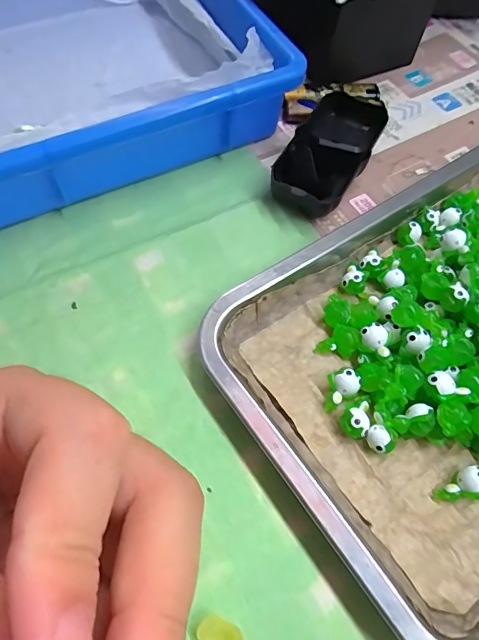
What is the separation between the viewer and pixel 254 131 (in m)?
0.330

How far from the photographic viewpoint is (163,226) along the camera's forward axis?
11.74 inches

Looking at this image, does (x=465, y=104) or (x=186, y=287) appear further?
(x=465, y=104)

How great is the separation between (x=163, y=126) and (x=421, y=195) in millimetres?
174

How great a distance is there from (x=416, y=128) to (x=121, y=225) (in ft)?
0.812

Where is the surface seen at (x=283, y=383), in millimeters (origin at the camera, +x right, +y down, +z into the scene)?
(24, 35, 248)

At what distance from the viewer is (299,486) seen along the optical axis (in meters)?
0.206

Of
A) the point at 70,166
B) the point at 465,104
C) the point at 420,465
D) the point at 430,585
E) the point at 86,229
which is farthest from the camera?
the point at 465,104

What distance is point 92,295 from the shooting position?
0.894 ft

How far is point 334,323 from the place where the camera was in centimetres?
25.7

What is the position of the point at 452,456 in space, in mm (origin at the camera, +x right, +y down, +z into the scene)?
(111, 72, 233)

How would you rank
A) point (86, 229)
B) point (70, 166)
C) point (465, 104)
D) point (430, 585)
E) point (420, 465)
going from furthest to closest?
point (465, 104) > point (86, 229) > point (70, 166) > point (420, 465) > point (430, 585)

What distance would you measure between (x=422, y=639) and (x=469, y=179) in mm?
281

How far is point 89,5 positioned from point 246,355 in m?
0.380

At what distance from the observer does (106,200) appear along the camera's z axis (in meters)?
0.314

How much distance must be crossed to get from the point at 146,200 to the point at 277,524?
0.223 m

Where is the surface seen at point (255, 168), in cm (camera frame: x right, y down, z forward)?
(1.2, -11.3, 33.2)

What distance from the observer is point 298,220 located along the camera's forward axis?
30.8cm

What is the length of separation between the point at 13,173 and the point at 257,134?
175 mm

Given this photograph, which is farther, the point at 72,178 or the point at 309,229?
the point at 309,229

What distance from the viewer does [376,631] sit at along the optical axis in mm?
198

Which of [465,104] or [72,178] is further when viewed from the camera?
[465,104]

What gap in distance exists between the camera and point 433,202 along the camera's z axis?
306 millimetres
